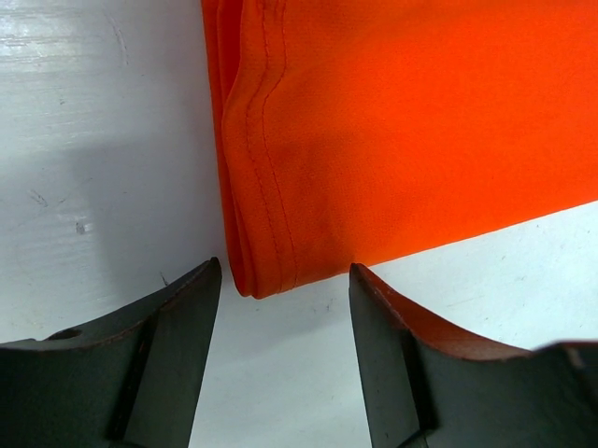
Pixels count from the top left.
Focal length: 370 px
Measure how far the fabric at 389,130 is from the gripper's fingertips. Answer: 73 mm
